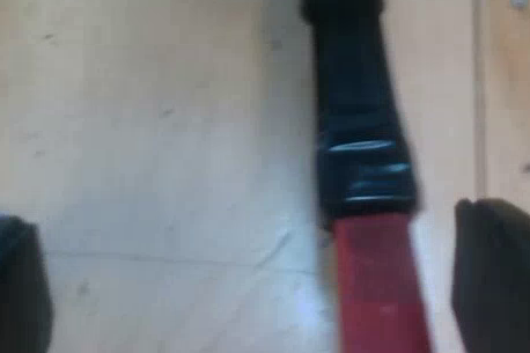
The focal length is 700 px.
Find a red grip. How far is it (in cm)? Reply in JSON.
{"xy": [381, 306], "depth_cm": 17.3}
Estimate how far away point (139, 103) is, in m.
0.296
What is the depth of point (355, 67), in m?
0.199
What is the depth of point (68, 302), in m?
0.269
